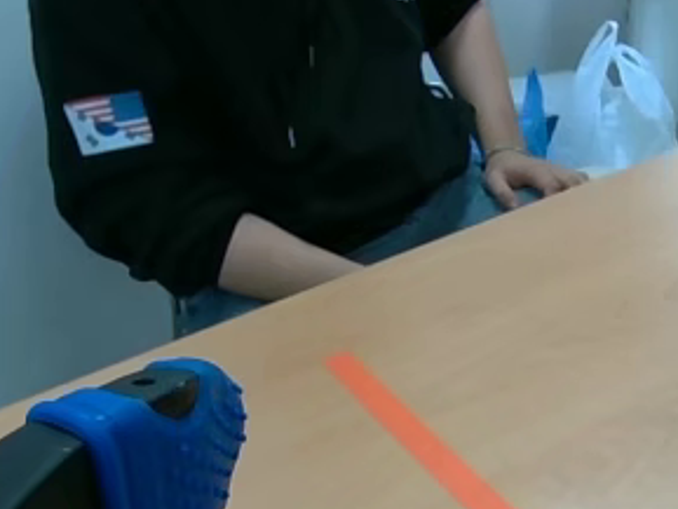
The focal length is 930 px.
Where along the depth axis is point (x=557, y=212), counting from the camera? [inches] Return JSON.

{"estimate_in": 29.9}

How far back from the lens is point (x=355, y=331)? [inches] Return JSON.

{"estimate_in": 25.5}

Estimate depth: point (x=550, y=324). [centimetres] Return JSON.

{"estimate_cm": 61.5}

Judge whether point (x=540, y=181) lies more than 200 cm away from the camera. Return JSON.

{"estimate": false}

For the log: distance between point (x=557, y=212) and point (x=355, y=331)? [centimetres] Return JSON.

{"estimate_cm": 22.3}

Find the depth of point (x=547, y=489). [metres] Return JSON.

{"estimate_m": 0.476}

